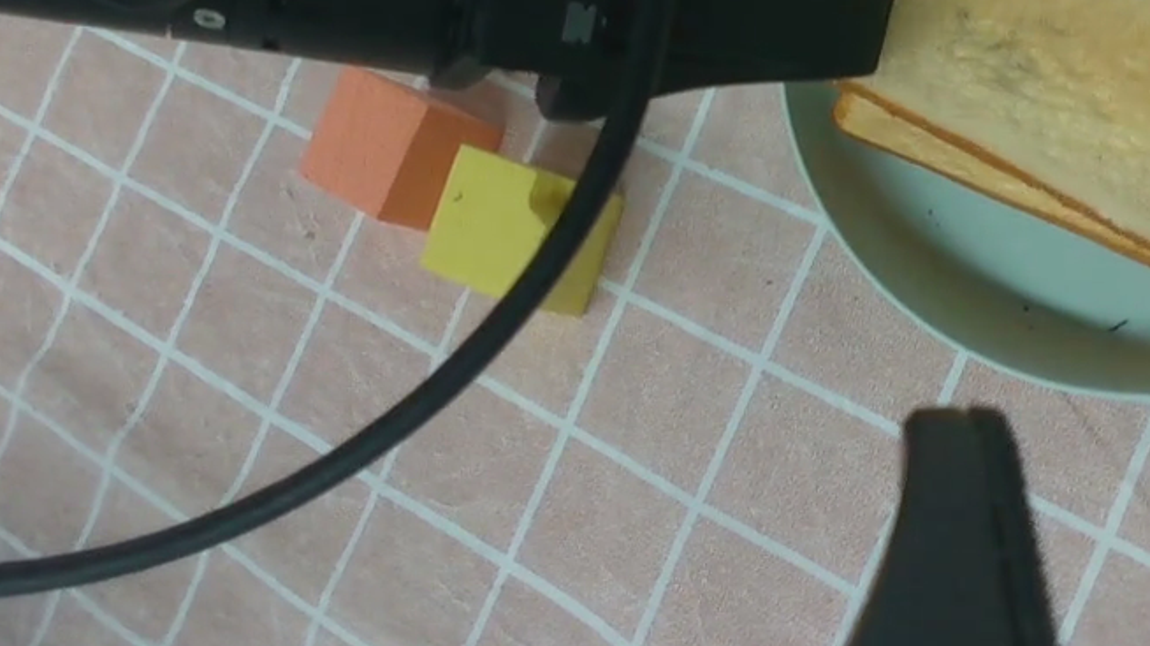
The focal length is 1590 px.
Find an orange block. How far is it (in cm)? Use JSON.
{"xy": [389, 132], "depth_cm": 44.0}
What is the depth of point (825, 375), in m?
0.406
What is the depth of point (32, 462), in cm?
52.0
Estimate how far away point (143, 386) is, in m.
0.507
